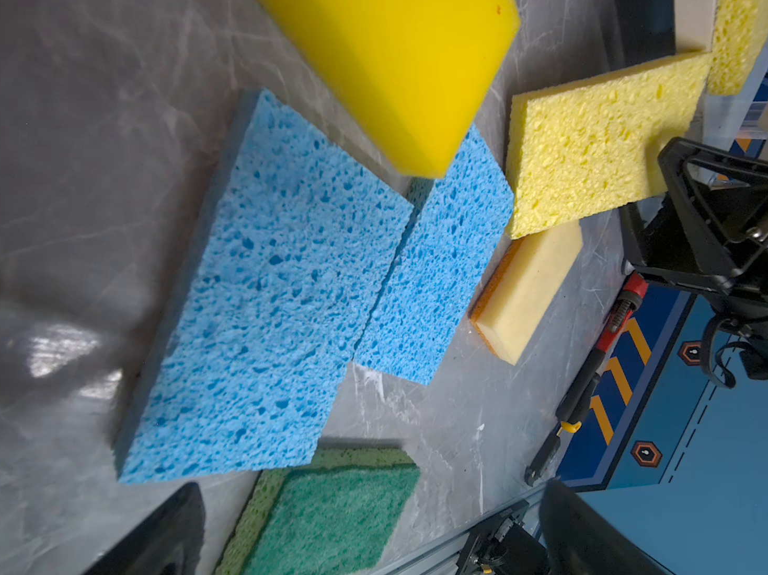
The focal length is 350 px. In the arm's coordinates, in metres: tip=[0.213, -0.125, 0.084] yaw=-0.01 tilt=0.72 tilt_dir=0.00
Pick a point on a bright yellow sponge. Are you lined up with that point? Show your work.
Bright yellow sponge: pixel (746, 12)
Spot straight below the gripper: (267, 390)
Offset right in the image ~ 0.258 m
Offset up in the image ~ 0.134 m
Image right, in the arm's axes = (cos(yaw), sin(yaw)) = (cos(-0.01), sin(-0.01)) = (1.000, -0.010)
Image up, in the arm's axes = (-sin(yaw), cos(yaw)) = (0.010, 1.000)
Move = offset right * image right + offset up * image up = 0.258 * (1.000, -0.010) + 0.134 * (0.010, 1.000) = (0.259, 0.131) m
New position = tip + move = (0.213, -0.125) + (0.259, 0.131) = (0.472, 0.006) m
Distance to move = sqrt(0.259**2 + 0.131**2) = 0.290 m
Lined up (within 0.02 m)? 0.290 >= 0.02, so no
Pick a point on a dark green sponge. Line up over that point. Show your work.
Dark green sponge: pixel (318, 519)
Spot straight below the gripper: (267, 390)
Offset right in the image ~ 0.015 m
Offset up in the image ~ -0.083 m
Image right, in the arm's axes = (cos(yaw), sin(yaw)) = (cos(-0.01), sin(-0.01)) = (1.000, -0.010)
Image up, in the arm's axes = (-sin(yaw), cos(yaw)) = (0.010, 1.000)
Move = offset right * image right + offset up * image up = 0.015 * (1.000, -0.010) + (-0.083) * (0.010, 1.000) = (0.014, -0.083) m
New position = tip + move = (0.213, -0.125) + (0.014, -0.083) = (0.227, -0.208) m
Distance to move = sqrt(0.014**2 + (-0.083)**2) = 0.084 m
Lined up already (within 0.02 m)? 0.084 >= 0.02, so no
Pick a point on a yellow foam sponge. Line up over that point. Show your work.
Yellow foam sponge: pixel (589, 134)
Spot straight below the gripper: (267, 390)
Offset right in the image ~ 0.196 m
Offset up in the image ~ 0.079 m
Image right, in the arm's axes = (cos(yaw), sin(yaw)) = (cos(-0.01), sin(-0.01)) = (1.000, -0.010)
Image up, in the arm's axes = (-sin(yaw), cos(yaw)) = (0.010, 1.000)
Move = offset right * image right + offset up * image up = 0.196 * (1.000, -0.010) + 0.079 * (0.010, 1.000) = (0.197, 0.077) m
New position = tip + move = (0.213, -0.125) + (0.197, 0.077) = (0.410, -0.048) m
Distance to move = sqrt(0.197**2 + 0.077**2) = 0.212 m
Lined up already (within 0.02 m)? 0.212 >= 0.02, so no
